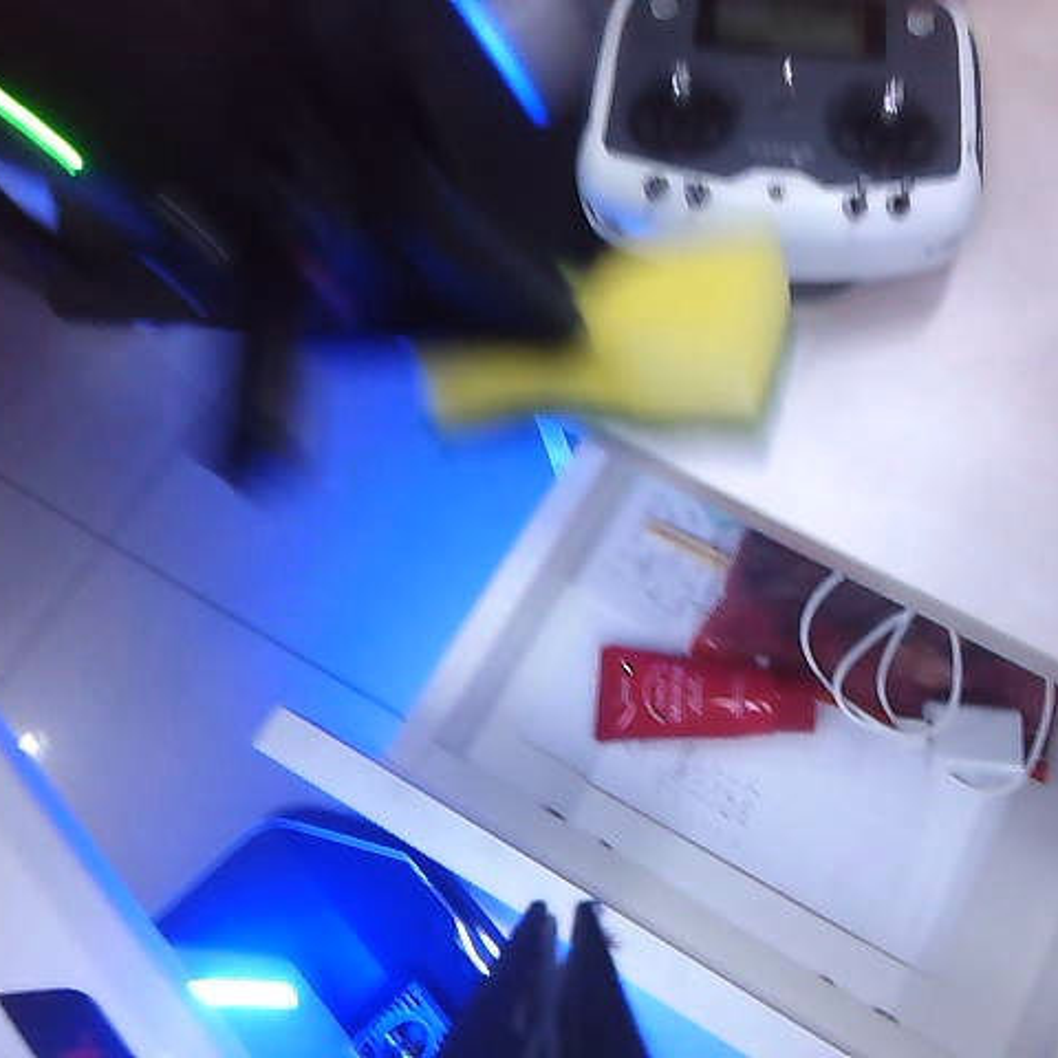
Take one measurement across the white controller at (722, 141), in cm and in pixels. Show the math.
Actual size ~ 17.1 cm
Opposite edges: (583, 141), (979, 141)
Size in pixels = 979 - 583 = 396 px
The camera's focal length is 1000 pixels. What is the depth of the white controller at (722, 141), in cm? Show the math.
Distance = focal length * actual size / size in pixels = 1000 * 17.1 / 396 = 43.2 cm
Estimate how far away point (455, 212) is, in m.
0.241
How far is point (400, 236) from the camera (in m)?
0.221
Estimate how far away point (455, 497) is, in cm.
124.6
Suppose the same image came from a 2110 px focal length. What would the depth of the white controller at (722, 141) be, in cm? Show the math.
Distance = focal length * actual size / size in pixels = 2110 * 17.1 / 396 = 91.1 cm
